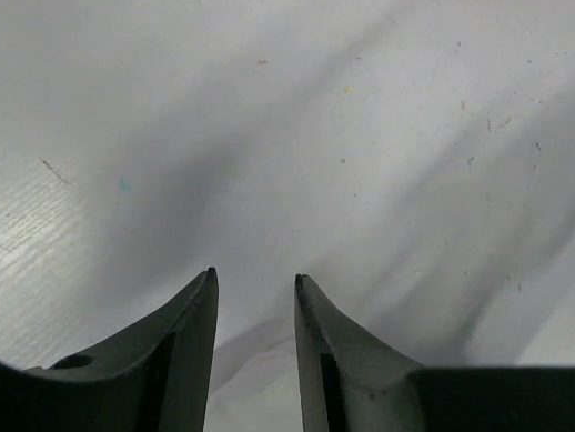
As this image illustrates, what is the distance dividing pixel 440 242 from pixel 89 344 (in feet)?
0.751

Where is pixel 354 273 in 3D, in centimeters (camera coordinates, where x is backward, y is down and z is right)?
(-27.6, 3.7, 4.2)

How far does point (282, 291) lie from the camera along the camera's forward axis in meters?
0.258

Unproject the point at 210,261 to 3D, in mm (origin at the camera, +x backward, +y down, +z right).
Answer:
(-240, 25, -43)

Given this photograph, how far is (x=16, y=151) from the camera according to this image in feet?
0.665

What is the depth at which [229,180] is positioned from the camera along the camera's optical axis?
0.799 ft

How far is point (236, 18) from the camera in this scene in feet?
0.797

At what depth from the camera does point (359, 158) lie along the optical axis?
0.275 m

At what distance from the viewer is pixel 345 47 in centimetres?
27.0

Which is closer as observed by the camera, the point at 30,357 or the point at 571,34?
the point at 30,357

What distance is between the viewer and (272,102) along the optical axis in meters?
0.252

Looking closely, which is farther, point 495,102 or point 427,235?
point 495,102

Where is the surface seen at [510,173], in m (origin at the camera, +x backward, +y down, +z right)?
(-0.325, -0.031, 0.164)

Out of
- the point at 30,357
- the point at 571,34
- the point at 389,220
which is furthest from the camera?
the point at 571,34

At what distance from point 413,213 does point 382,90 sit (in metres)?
0.083

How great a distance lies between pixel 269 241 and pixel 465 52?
19.2cm

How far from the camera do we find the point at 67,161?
21.1 cm

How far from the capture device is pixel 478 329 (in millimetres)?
319

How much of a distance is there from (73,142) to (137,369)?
6.99 inches

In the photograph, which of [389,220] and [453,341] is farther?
[453,341]

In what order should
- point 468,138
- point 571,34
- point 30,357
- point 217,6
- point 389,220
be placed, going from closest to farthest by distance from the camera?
point 30,357 < point 217,6 < point 389,220 < point 468,138 < point 571,34

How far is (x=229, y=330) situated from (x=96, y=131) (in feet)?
0.421

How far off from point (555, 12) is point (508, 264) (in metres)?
0.195
